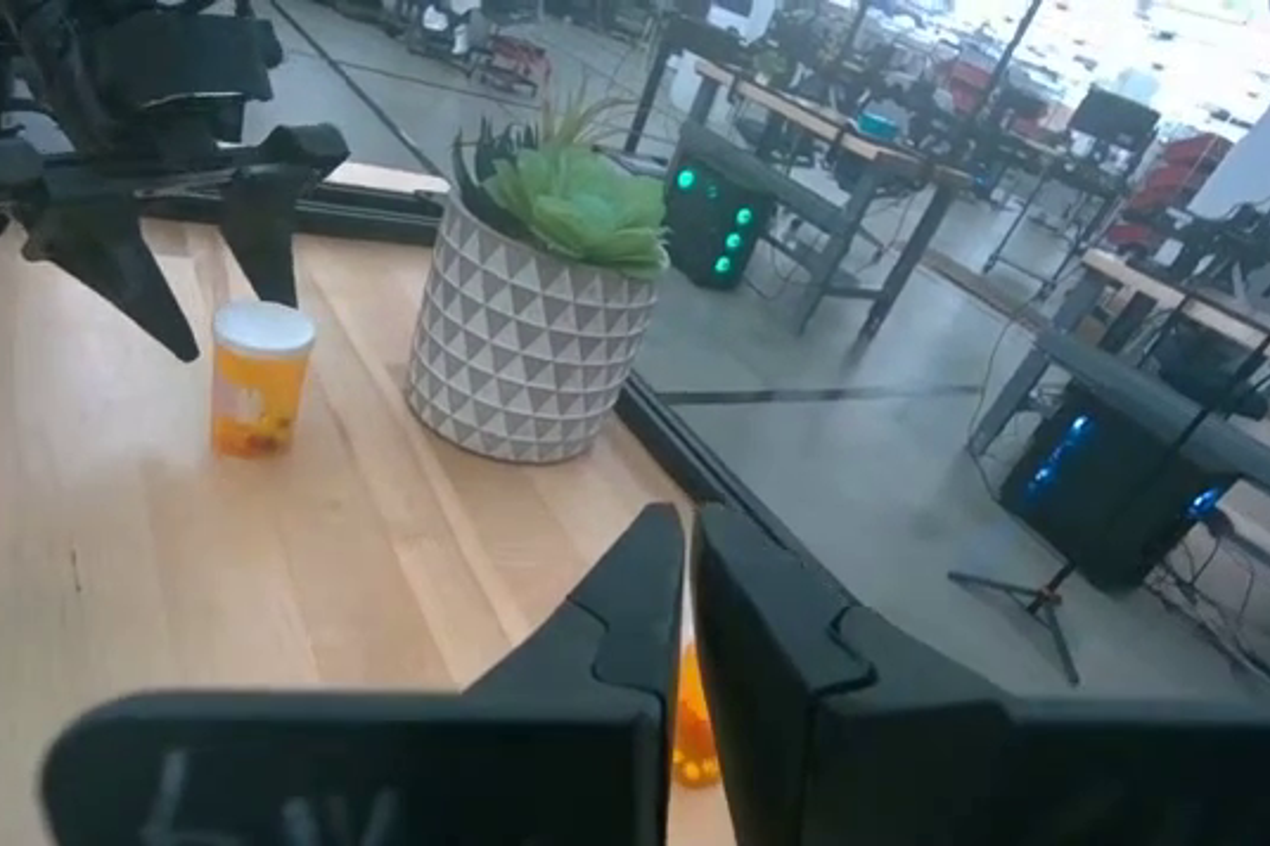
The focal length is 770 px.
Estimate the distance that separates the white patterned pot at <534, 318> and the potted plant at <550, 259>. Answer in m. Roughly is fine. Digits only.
0.03

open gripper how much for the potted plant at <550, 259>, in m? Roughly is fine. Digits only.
0.12

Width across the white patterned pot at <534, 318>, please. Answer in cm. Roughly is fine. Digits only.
12

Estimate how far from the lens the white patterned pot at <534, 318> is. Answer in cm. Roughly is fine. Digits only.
40

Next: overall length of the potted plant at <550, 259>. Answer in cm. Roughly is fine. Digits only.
20

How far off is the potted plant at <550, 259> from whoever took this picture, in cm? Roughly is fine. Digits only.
39

